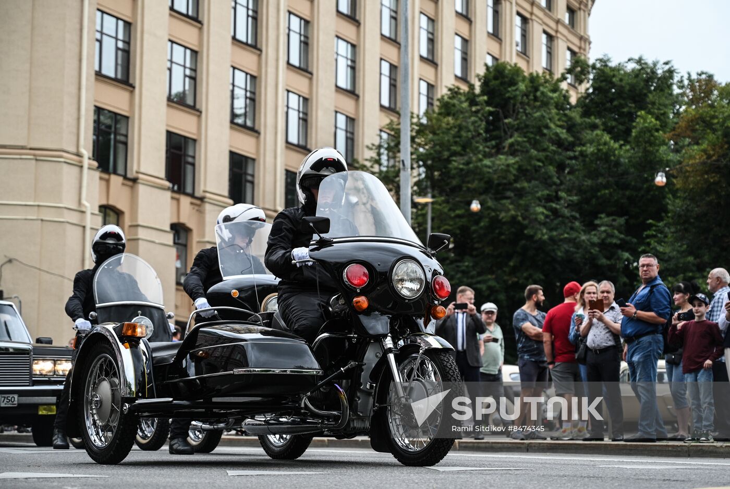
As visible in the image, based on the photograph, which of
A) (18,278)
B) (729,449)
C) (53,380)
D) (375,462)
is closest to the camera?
(375,462)

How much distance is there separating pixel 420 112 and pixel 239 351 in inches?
1574

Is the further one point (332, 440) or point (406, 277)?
point (332, 440)

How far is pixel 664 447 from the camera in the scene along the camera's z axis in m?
11.6

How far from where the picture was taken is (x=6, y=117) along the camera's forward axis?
30250mm

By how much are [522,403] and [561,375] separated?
1.02 m

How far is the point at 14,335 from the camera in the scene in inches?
545

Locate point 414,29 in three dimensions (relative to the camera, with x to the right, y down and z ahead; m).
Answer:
(1.95, -8.39, 46.66)

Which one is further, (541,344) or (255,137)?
(255,137)

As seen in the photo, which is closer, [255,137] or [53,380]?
[53,380]

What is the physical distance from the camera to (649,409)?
12656 millimetres

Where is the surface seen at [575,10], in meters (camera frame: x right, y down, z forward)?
(11.16, -12.37, 63.09)

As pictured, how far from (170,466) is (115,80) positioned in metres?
25.7

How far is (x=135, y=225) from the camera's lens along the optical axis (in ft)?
108

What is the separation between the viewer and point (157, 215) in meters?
33.6

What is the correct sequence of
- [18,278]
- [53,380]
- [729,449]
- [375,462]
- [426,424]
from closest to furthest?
[426,424] < [375,462] < [729,449] < [53,380] < [18,278]

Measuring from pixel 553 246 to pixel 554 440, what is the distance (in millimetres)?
22635

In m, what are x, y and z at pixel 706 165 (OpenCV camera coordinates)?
(10.26, -2.37, 35.84)

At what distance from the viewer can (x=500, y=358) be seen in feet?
55.8

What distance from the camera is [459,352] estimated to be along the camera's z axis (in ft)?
50.6

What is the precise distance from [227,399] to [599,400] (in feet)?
23.6

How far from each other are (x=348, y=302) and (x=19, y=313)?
853cm

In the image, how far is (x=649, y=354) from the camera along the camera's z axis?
1274cm
